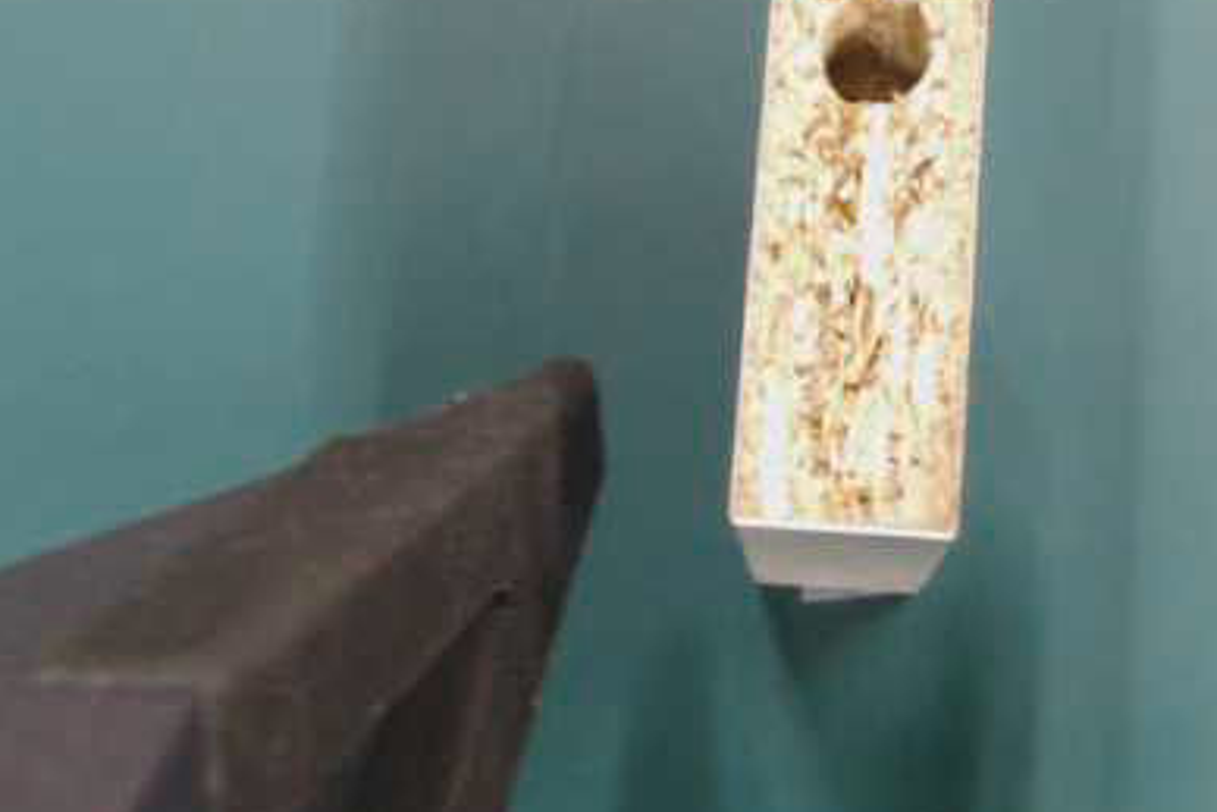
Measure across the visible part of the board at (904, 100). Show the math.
Physical span ≈ 1.5 cm
Edge pixels: (764, 92), (983, 106)
Span in the image = √((983 − 764)² + (106 − 92)²) = 219 px
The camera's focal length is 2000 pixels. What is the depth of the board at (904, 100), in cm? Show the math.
Distance = focal length × physical span / span in the image = 2000 × 1.5 / 219 = 13.7 cm
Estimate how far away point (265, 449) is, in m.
0.18
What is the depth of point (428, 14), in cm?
18.9
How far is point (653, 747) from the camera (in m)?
0.18
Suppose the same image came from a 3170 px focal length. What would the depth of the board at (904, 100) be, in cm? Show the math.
Distance = focal length × physical span / span in the image = 3170 × 1.5 / 219 = 21.7 cm
